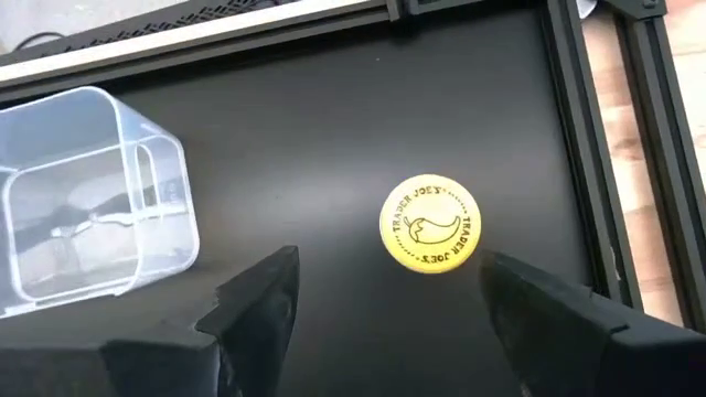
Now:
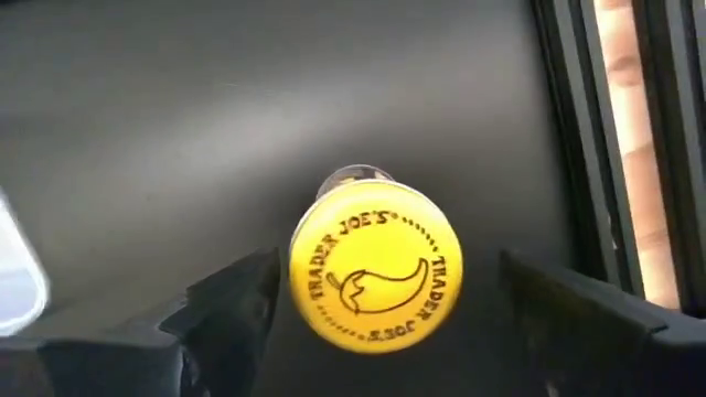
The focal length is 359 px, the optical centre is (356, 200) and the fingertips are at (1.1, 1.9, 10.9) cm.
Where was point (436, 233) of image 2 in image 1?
[466, 203]
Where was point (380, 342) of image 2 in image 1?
[427, 263]
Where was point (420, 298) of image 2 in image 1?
[454, 239]
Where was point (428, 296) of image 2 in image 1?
[459, 239]
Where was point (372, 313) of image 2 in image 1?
[425, 243]
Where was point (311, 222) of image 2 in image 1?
[398, 191]
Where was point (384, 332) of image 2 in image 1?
[430, 257]
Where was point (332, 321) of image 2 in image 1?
[402, 245]
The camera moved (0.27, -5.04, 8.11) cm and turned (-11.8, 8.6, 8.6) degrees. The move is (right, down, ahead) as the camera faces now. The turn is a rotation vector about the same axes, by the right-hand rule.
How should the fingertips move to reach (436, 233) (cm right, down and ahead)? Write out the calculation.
Match in image 1: (466, 203)
Lens distortion: small
Without the rotation = (466, 203) rotated by (11.8, -8.6, -8.6) degrees = (405, 117)
Shift in y = 117 − 233 = -116 px
Pixels from centre = 117 − 200 = -83 px
Depth = (focal length × move down − pixels from centre × move ahead) ÷ shift = (359 × (-5.04) − (-83) × 8.11) ÷ (-116) = (-1809.36 − (-673.13)) ÷ (-116) = -1136.23 ÷ (-116) = 9.8 cm
Right of the camera = (x − centre x) × depth ÷ focal length = (436 − 356) × 9.8 ÷ 359 = 2.2 cm
Down from the camera = (y − centre y) × depth ÷ focal length = (233 − 200) × 9.8 ÷ 359 = 0.9 cm
From the fingertips = (right, down, depth) − fingertips = (2.2, 0.9, 9.8) − (1.1, 1.9, 10.9) = (1.1, -1.0, -1.1) cm
Would the fingertips close on that exact spot? maybe
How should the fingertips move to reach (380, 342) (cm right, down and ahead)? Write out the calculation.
Match in image 1: (427, 263)
Lens distortion: small
Without the rotation = (427, 263) rotated by (11.8, -8.6, -8.6) degrees = (375, 181)
Shift in y = 181 − 342 = -161 px
Pixels from centre = 181 − 200 = -19 px
Depth = (focal length × move down − pixels from centre × move ahead) ÷ shift = (359 × (-5.04) − (-19) × 8.11) ÷ (-161) = (-1809.36 − (-154.09)) ÷ (-161) = -1655.27 ÷ (-161) = 10.3 cm
Right of the camera = (x − centre x) × depth ÷ focal length = (380 − 356) × 10.3 ÷ 359 = 0.7 cm
Down from the camera = (y − centre y) × depth ÷ focal length = (342 − 200) × 10.3 ÷ 359 = 4.1 cm
From the fingertips = (right, down, depth) − fingertips = (0.7, 4.1, 10.3) − (1.1, 1.9, 10.9) = (-0.4, 2.2, -0.6) cm
Would the fingertips close on that exact spot? no
